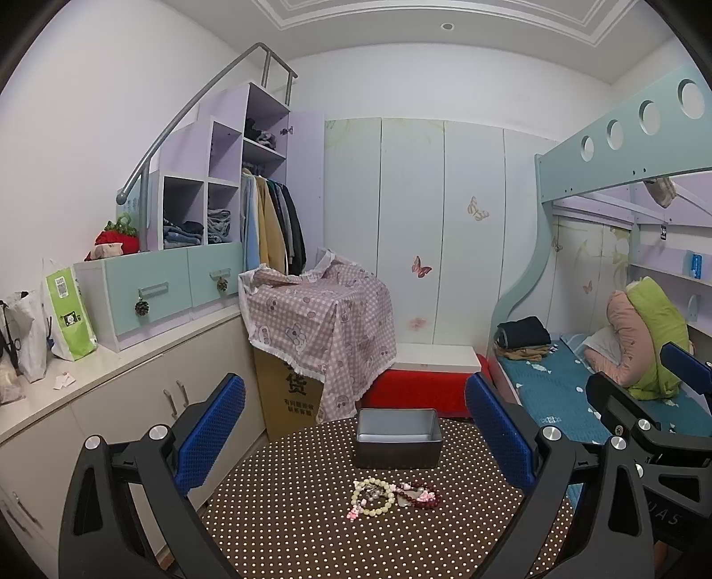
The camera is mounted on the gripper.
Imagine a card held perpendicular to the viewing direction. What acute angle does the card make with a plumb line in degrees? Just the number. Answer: 10
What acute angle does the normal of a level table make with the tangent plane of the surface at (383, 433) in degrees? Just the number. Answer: 89
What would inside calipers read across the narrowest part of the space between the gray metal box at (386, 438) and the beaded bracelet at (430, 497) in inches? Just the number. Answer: 1.7
